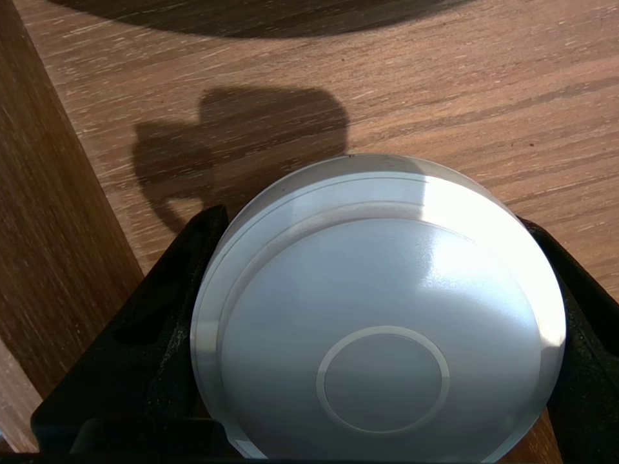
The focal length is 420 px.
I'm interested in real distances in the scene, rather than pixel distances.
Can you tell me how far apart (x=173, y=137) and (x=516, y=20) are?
119 millimetres

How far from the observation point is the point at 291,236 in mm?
76

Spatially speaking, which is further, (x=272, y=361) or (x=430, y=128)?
(x=430, y=128)

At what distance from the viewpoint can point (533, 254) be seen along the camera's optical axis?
0.077 meters

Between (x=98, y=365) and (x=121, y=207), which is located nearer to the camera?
(x=98, y=365)

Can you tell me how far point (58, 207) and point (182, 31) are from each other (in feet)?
0.212

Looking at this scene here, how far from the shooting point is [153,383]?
69 millimetres

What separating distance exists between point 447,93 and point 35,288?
0.133 metres

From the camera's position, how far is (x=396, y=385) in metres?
0.078

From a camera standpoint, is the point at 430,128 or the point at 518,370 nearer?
the point at 518,370

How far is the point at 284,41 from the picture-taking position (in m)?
0.135

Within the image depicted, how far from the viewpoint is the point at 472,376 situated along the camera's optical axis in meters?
0.077

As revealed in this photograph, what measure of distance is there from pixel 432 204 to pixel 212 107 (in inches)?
3.67

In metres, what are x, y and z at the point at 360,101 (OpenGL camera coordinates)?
(0.017, 0.044, -0.141)

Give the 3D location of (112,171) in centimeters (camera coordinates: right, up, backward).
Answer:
(-6.7, 2.1, -14.7)

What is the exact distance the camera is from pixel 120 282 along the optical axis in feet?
0.472

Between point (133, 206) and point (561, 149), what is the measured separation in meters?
0.154

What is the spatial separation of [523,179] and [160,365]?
0.137 m

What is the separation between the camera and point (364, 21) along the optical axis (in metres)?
0.133

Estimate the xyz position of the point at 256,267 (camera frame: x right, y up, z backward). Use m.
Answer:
(-0.009, -0.006, -0.077)

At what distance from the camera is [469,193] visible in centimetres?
7.4
